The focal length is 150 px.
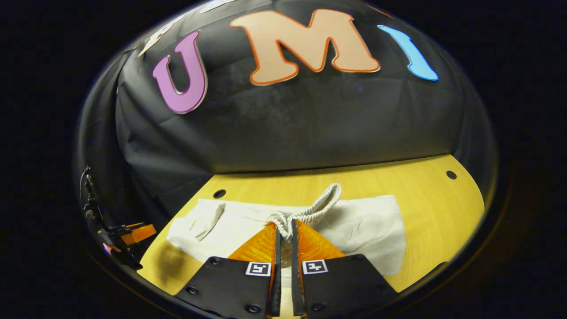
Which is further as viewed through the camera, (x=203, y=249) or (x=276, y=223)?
(x=203, y=249)

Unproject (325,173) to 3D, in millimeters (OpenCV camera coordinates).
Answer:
(140, 39, 465)

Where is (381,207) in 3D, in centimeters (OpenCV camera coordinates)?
(18.0, 9.2, 20.5)

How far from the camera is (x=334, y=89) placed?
11.94 inches

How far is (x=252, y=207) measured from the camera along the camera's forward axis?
1.255 feet

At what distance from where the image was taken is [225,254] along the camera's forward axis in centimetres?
24.1

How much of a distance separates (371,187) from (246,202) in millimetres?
381

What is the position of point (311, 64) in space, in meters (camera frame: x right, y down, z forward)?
(0.069, -0.283, 0.268)

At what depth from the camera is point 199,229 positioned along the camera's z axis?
313 millimetres

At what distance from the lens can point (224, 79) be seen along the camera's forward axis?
0.308m

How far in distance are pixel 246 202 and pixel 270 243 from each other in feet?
1.144

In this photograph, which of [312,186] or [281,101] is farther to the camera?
[312,186]

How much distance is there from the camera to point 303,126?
38.4 cm

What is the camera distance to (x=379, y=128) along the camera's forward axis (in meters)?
0.335

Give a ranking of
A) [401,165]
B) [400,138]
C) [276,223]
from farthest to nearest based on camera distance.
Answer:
[401,165], [400,138], [276,223]

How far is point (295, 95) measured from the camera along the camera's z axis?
32.9 centimetres

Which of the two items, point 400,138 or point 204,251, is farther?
point 400,138

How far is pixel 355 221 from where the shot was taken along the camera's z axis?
19.9cm

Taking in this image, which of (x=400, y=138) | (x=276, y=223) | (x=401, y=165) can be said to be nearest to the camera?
(x=276, y=223)

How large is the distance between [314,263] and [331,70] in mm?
407

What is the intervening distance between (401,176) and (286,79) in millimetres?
473

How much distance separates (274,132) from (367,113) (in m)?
0.277

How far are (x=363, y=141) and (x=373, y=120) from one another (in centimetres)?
8.1
